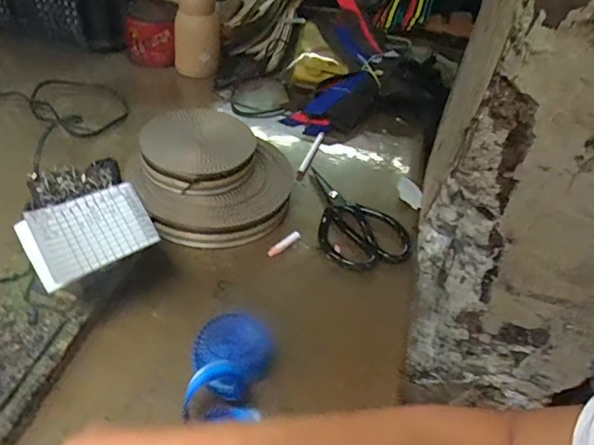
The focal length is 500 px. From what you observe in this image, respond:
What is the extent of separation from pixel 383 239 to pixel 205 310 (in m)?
0.223

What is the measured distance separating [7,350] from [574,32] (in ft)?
1.652

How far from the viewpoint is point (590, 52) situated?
1.235 ft

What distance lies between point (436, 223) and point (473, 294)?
3.59 inches

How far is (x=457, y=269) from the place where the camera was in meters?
0.569

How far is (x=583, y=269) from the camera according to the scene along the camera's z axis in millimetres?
483

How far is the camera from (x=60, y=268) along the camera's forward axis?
380 mm

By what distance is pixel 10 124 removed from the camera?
2.340 feet

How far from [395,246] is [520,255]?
5.11 inches

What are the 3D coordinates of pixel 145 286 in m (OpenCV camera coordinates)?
(-0.152, 0.064, 0.493)

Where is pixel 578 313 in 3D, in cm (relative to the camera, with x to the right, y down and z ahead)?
(27.5, 8.9, 51.5)

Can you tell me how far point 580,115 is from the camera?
1.311ft

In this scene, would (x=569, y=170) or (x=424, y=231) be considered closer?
(x=569, y=170)

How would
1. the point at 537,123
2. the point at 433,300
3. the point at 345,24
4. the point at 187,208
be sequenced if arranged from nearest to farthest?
the point at 537,123, the point at 187,208, the point at 433,300, the point at 345,24

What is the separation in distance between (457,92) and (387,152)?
0.522 ft

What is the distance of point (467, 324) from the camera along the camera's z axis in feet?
1.865

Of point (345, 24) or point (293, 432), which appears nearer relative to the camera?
point (293, 432)

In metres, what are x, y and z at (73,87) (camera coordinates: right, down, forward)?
(-0.353, -0.214, 0.768)

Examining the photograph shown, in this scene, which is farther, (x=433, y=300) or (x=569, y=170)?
(x=433, y=300)

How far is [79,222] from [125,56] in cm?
59.1

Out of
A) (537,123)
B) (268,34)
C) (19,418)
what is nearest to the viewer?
(19,418)

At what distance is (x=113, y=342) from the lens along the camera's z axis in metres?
0.446

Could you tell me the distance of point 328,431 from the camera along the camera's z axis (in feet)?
1.019
